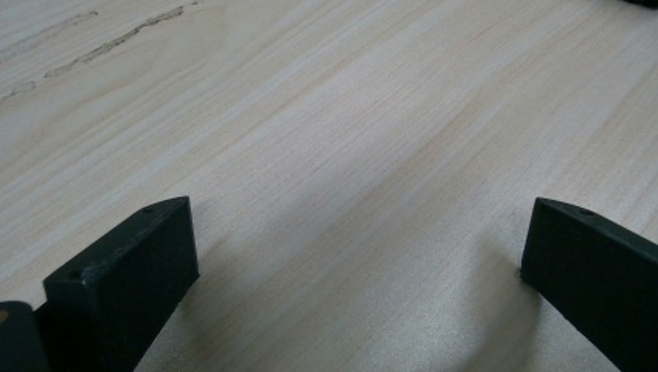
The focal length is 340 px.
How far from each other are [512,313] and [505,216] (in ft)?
0.097

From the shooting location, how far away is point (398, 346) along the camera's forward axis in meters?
0.090

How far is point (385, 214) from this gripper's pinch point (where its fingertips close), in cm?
1.1

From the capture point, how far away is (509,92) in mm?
129

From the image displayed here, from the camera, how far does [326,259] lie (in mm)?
101

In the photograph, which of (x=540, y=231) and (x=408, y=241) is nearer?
(x=540, y=231)

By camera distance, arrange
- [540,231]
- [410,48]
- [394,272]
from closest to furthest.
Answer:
[540,231]
[394,272]
[410,48]

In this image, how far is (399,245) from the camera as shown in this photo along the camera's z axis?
4.03 inches

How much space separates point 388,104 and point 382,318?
0.076m

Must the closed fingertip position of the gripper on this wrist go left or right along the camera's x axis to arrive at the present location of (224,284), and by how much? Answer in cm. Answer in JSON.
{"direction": "left", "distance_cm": 4.0}

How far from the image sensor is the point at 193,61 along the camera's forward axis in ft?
0.448

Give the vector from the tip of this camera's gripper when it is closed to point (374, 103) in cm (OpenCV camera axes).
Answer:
(0.8, -3.9, 1.3)

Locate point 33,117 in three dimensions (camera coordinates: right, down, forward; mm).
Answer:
(-110, -26, 124)

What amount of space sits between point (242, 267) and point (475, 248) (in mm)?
70

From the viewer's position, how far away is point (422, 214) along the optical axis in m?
0.107

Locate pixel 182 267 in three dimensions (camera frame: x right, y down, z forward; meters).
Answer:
(-0.035, 0.019, 0.079)

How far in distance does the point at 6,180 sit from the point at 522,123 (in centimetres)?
18.0

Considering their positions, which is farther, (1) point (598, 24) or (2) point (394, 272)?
(1) point (598, 24)

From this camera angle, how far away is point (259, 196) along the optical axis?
110mm

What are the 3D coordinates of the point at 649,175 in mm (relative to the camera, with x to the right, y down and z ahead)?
(108, -3, 112)

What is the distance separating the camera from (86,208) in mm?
108

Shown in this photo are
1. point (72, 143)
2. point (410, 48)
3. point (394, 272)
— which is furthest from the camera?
point (410, 48)

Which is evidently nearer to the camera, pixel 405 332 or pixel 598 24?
pixel 405 332

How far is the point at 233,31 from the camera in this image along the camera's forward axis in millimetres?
144

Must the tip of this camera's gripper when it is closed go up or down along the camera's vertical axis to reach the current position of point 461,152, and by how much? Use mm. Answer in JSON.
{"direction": "up", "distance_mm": 19}

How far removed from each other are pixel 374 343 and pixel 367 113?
7.7cm

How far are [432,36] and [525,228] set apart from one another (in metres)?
0.088
